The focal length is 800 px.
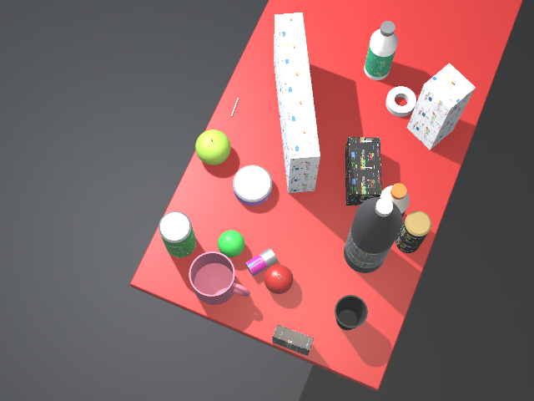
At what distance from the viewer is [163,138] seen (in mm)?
2752

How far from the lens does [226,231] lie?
66.05 inches

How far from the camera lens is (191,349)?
2.52 metres

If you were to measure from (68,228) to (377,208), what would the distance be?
1.50 meters

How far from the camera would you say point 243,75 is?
1847mm

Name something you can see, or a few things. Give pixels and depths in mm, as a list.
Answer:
- can (413, 231): 1584 mm
- box (440, 106): 1613 mm

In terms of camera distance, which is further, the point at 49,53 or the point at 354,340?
the point at 49,53

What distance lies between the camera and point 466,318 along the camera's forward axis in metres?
2.55

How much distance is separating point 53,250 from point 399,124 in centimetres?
132.7

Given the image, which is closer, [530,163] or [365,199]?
[365,199]

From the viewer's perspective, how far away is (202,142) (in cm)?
172.1

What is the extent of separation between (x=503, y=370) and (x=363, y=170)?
112.9 centimetres

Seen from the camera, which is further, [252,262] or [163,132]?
[163,132]

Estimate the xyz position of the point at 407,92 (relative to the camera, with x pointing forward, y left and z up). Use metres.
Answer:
(1.812, -0.317, 0.243)

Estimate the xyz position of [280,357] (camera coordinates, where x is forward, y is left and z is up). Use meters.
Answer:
(2.509, -0.043, -0.488)

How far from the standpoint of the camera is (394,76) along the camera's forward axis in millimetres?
1846

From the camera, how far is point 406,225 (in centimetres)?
159.0

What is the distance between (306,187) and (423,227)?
27.7 cm
